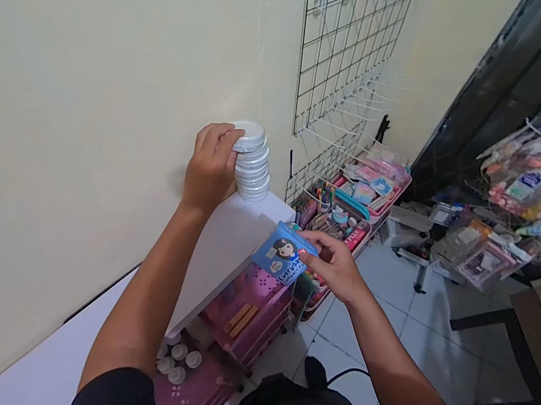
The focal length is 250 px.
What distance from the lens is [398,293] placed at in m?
1.521

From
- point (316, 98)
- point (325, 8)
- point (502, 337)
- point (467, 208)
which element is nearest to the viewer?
point (325, 8)

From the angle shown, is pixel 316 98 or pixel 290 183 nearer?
pixel 316 98

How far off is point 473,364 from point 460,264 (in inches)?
25.98

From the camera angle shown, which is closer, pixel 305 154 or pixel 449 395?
pixel 305 154

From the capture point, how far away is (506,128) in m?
1.136

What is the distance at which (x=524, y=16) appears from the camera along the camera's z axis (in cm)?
90.3

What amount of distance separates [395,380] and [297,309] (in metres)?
1.035

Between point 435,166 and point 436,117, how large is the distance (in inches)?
13.57

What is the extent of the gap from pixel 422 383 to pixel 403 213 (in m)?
1.318

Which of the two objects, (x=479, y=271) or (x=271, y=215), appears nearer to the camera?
(x=271, y=215)

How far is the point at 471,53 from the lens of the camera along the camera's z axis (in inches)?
39.03

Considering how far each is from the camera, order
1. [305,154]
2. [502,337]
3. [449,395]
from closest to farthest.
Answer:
1. [305,154]
2. [502,337]
3. [449,395]

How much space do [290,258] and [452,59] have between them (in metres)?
1.176

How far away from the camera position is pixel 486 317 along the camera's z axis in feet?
3.921

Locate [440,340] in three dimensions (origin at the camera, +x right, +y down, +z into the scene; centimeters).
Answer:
(94.7, 77.1, 137.0)

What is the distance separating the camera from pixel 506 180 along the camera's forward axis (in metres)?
0.790

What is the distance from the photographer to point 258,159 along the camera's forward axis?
1.642 ft

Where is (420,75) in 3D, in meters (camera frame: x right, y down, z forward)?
(0.677, -0.576, 1.112)

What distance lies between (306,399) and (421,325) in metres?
1.206

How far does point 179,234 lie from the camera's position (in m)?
0.382

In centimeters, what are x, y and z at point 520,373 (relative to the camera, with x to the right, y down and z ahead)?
(107.6, 73.6, 106.2)

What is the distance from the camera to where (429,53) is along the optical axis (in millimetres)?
1046
